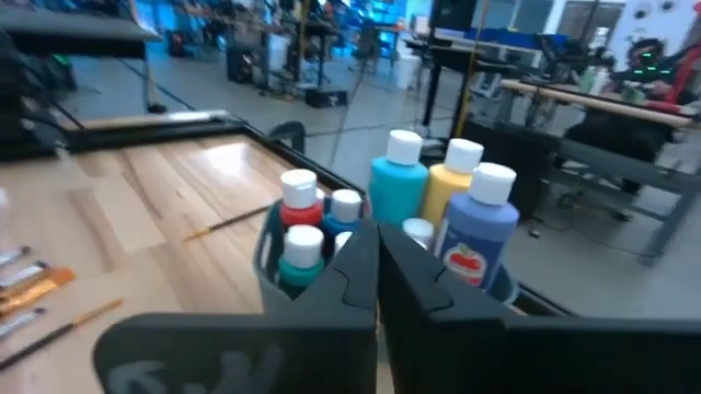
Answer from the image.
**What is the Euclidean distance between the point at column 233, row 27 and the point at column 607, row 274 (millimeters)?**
5053

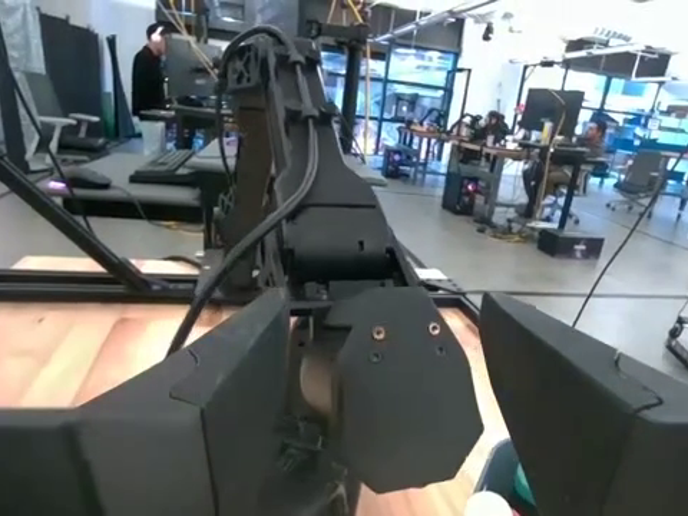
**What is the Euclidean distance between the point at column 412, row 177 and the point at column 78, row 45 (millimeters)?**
3822

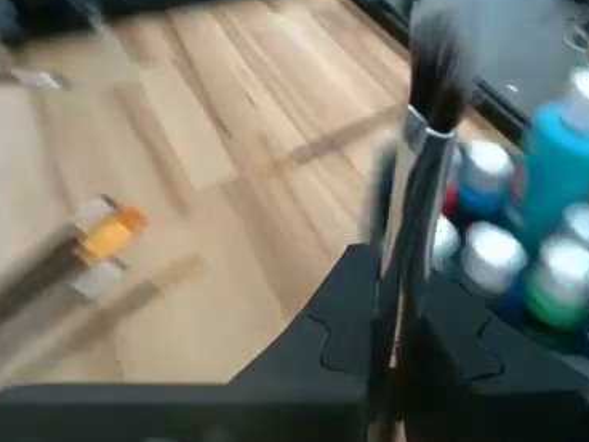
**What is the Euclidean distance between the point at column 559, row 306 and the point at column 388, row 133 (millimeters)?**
262

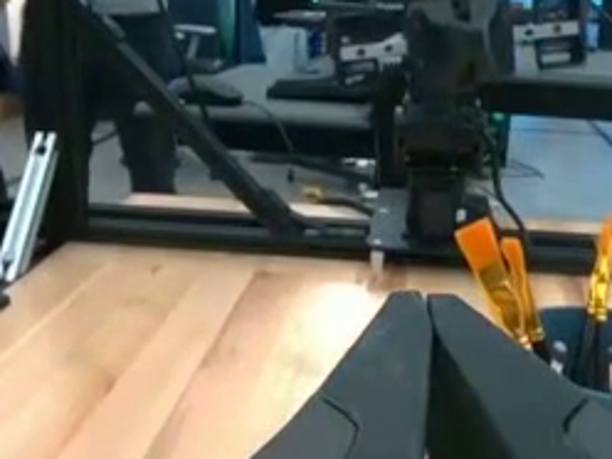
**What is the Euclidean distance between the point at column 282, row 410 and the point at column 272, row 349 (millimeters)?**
84

